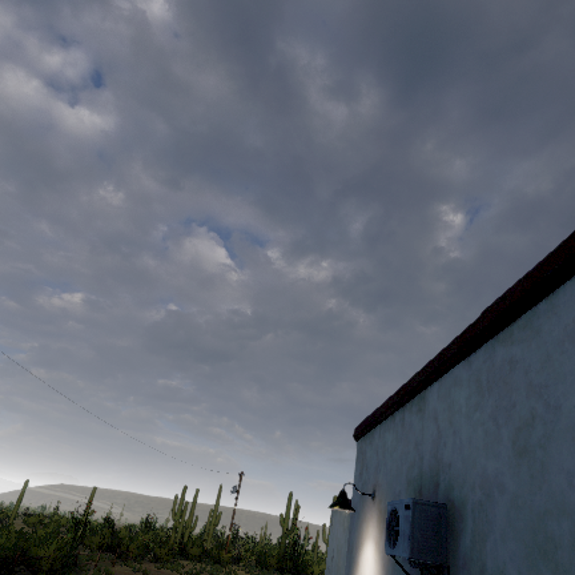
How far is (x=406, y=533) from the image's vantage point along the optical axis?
383 cm

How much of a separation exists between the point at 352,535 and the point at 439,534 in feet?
14.0

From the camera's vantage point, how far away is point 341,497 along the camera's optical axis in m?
6.49

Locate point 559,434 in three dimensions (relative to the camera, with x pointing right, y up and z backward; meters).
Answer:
(1.85, -1.01, -2.70)

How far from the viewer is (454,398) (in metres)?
4.45

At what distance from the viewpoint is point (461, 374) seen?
443cm

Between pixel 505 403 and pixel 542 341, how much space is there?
0.65 meters

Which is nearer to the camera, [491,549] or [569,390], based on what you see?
[569,390]

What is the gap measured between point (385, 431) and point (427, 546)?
305 centimetres

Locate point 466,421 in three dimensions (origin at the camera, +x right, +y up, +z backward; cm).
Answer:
(180, -136, -405)

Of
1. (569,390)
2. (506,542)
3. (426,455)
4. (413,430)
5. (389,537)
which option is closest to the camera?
(569,390)

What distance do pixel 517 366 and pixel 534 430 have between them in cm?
60

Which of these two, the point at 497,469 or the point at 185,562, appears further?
the point at 185,562

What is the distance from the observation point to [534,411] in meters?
3.03

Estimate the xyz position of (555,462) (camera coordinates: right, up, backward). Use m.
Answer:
(1.81, -1.19, -2.67)

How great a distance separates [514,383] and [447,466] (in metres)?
1.38

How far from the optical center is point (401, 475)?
18.1 ft

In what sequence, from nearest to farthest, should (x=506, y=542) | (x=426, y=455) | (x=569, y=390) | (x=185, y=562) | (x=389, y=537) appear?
1. (x=569, y=390)
2. (x=506, y=542)
3. (x=389, y=537)
4. (x=426, y=455)
5. (x=185, y=562)

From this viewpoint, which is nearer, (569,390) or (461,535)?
(569,390)

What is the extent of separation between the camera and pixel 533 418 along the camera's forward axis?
3027 mm

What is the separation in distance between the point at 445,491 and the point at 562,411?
6.29 feet

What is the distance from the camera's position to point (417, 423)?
539 cm

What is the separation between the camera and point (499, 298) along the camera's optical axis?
381 cm
